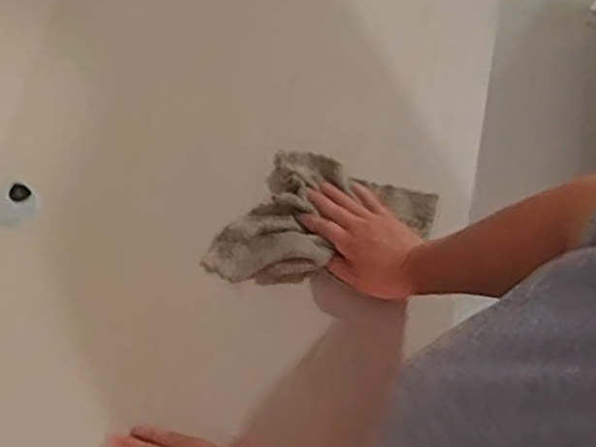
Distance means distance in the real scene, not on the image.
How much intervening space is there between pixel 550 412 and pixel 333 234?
466 mm

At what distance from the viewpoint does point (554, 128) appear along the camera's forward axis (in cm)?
173.9

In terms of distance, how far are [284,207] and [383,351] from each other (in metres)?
0.182

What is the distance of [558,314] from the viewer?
0.960 feet

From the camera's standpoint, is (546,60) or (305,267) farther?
(546,60)

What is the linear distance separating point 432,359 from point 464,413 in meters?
0.036

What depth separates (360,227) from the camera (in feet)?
2.341

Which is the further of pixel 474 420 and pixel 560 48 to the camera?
pixel 560 48

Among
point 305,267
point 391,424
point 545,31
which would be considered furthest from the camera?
point 545,31

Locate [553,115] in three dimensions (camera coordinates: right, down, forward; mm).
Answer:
(624, -263, 1730)

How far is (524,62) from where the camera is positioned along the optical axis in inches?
66.62

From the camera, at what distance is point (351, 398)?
0.711 m

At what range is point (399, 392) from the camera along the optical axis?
0.336 m

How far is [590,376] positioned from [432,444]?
78 millimetres

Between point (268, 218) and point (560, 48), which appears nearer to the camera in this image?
point (268, 218)

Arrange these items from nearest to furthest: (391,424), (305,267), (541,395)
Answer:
(541,395) < (391,424) < (305,267)

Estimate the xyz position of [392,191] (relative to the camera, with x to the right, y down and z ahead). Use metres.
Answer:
(0.103, -0.035, 0.763)

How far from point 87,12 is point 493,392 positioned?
0.775m

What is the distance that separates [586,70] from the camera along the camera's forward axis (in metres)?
1.697

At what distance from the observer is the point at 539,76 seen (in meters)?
1.704

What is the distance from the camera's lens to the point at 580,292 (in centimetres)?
29.0

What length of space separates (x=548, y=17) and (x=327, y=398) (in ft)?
4.359

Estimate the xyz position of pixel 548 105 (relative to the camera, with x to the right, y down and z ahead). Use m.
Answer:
(0.611, -0.289, 1.726)
